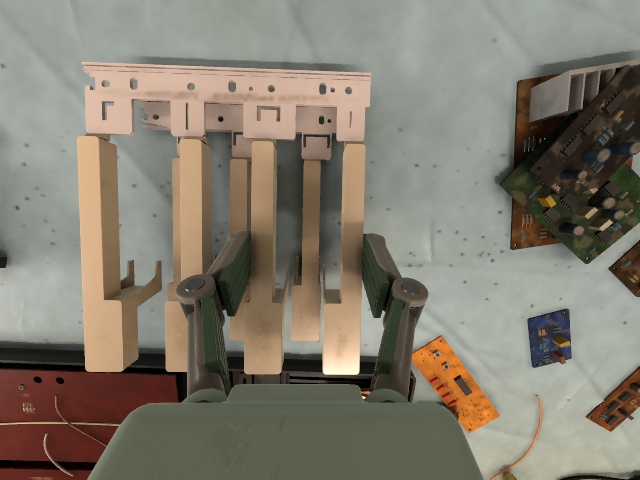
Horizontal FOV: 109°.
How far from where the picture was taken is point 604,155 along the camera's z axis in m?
0.157

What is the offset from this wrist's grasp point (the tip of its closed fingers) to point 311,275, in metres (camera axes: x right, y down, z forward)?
(0.001, 0.016, 0.039)

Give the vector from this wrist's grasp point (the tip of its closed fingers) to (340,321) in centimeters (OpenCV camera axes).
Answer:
(2.0, 3.8, 0.0)

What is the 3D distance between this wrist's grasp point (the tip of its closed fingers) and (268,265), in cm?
2.3

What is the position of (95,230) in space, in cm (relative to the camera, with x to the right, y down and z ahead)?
(-12.9, -0.5, 13.2)

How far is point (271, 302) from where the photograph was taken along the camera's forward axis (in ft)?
0.445

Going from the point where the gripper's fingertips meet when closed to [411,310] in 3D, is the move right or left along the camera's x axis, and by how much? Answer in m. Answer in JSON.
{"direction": "right", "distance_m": 0.046}

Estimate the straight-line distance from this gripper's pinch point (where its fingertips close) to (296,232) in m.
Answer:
0.074

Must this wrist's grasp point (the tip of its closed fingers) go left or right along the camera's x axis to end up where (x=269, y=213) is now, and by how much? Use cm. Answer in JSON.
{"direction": "left", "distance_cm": 2.2}

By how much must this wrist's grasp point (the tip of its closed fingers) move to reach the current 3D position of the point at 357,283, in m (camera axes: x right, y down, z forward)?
(0.030, 0.015, 0.000)

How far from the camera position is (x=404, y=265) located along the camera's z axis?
214mm

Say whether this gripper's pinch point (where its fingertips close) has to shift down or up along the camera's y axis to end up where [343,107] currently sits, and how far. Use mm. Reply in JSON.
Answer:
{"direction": "up", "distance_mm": 90}

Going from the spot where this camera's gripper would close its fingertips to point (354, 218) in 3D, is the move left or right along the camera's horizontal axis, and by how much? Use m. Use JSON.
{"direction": "right", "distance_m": 0.028}

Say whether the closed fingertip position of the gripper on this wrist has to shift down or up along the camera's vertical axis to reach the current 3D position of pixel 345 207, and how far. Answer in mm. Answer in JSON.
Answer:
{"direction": "up", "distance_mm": 30}

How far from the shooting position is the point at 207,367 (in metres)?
0.070

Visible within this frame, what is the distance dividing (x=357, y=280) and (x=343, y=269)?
0.011 m

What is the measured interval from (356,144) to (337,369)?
134mm

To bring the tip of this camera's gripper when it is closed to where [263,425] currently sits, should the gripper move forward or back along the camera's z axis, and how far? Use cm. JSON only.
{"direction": "back", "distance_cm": 9.0}

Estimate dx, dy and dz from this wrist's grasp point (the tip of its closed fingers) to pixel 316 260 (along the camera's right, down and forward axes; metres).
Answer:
(0.005, 0.005, 0.039)
